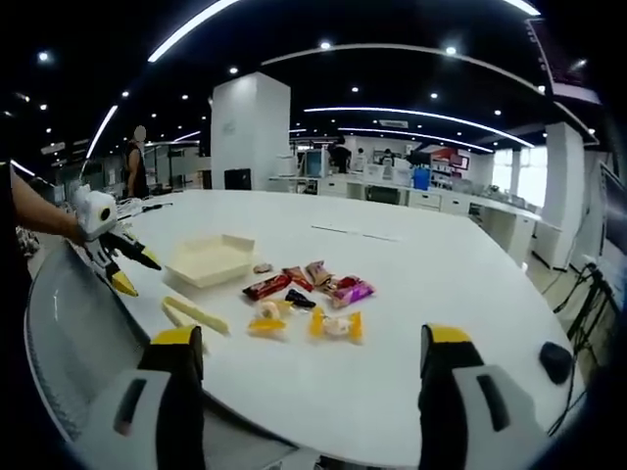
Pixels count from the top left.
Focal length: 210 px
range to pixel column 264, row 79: 2.56 meters
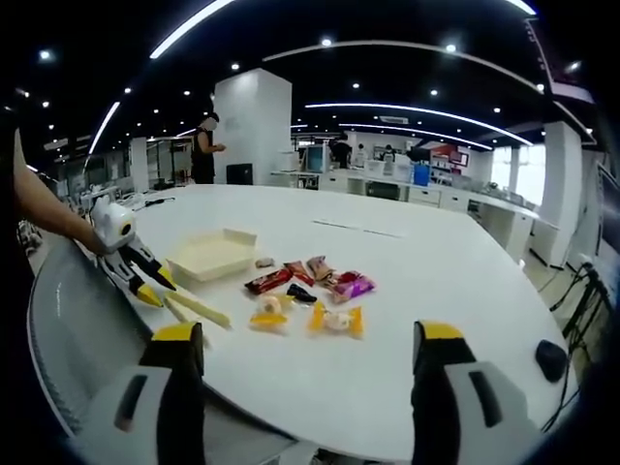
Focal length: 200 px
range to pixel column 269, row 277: 0.35 meters
